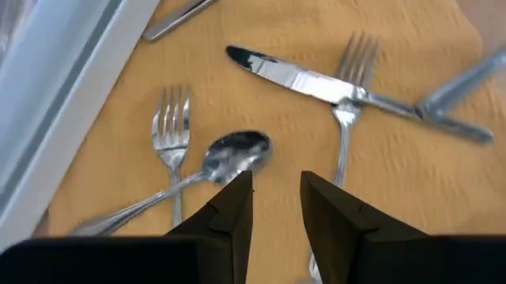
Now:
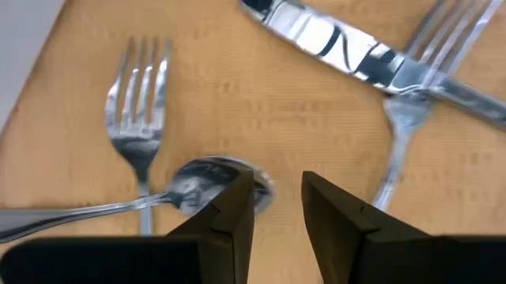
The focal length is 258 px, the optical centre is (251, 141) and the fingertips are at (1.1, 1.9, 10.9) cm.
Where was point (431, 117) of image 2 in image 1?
[362, 116]
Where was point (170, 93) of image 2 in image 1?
[191, 118]
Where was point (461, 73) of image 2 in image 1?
[374, 88]
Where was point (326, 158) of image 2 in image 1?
[300, 149]
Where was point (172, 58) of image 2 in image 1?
[192, 96]
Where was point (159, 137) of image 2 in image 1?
[187, 146]
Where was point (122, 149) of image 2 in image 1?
[163, 156]
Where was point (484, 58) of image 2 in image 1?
[383, 78]
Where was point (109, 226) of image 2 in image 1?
[152, 212]
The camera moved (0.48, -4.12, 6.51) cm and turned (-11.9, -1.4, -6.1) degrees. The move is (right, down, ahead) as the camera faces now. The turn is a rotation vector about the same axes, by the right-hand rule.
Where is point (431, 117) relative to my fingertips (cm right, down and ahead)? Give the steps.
Match in image 1: (362, 116)
Lens distortion: small
Without the rotation = (362, 116) rotated by (11.9, 1.4, 6.1) degrees = (379, 73)
Shift in x = 379 - 431 = -52 px
Pixels from centre = 379 - 251 = 128 px
Depth = (focal length * move right - pixels from centre * move ahead) / shift = (258 * 0.48 - 128 * 6.51) / (-52) = (123.84 - 833.28) / (-52) = -709.44 / (-52) = 13.6 cm
Right of the camera = (x - centre x) * depth / focal length = (431 - 251) * 13.6 / 258 = 9.5 cm
Down from the camera = (y - centre y) * depth / focal length = (117 - 141) * 13.6 / 258 = -1.3 cm
Offset = (right, down, depth) - fingertips = (9.5, -1.3, 13.6) - (1.1, 1.9, 10.9) = (8.4, -3.2, 2.7) cm
Between the fingers? no
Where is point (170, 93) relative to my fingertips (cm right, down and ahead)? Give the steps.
Match in image 1: (191, 118)
Lens distortion: small
Without the rotation = (191, 118) rotated by (11.9, 1.4, 6.1) degrees = (201, 56)
Shift in y = 56 - 93 = -37 px
Pixels from centre = 56 - 141 = -85 px
Depth = (focal length * move down - pixels from centre * move ahead) / shift = (258 * (-4.12) - (-85) * 6.51) / (-37) = (-1062.96 - (-553.35)) / (-37) = -509.61 / (-37) = 13.8 cm
Right of the camera = (x - centre x) * depth / focal length = (170 - 251) * 13.8 / 258 = -4.3 cm
Down from the camera = (y - centre y) * depth / focal length = (93 - 141) * 13.8 / 258 = -2.6 cm
Offset = (right, down, depth) - fingertips = (-4.3, -2.6, 13.8) - (1.1, 1.9, 10.9) = (-5.4, -4.5, 2.9) cm
Between the fingers? no
